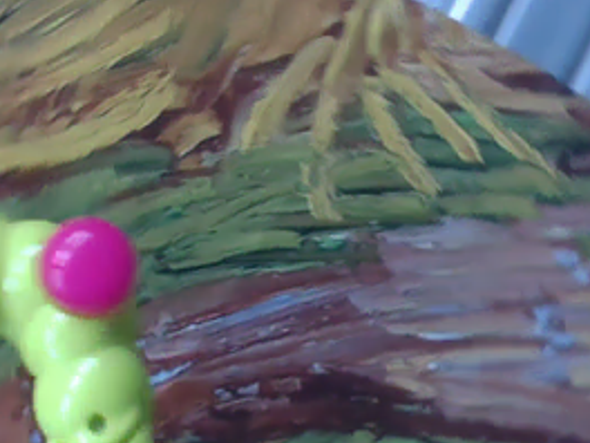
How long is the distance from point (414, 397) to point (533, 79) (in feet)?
0.457

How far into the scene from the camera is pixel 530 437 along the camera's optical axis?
42.6cm

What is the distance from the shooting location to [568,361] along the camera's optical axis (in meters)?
0.429

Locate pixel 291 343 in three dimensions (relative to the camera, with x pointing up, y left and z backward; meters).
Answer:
(-0.050, 0.001, -0.416)

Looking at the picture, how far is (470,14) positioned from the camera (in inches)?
16.98

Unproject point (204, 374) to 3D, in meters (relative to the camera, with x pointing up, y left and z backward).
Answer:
(-0.063, 0.037, -0.411)

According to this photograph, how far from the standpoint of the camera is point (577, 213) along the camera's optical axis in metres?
0.432

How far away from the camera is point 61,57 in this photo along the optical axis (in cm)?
40.7

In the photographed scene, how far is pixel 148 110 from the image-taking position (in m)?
0.412

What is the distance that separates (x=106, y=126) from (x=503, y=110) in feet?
0.538

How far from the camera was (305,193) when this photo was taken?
41.9 cm

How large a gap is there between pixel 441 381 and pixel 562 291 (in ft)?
0.202

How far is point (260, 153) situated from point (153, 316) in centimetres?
8.0

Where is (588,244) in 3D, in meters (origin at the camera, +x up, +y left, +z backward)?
(-0.010, -0.119, -0.432)

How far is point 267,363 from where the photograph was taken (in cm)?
41.5

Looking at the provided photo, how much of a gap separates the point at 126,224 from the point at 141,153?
0.099 ft

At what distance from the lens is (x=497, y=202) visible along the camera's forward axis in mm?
428

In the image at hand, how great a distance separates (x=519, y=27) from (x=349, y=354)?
15.2 centimetres
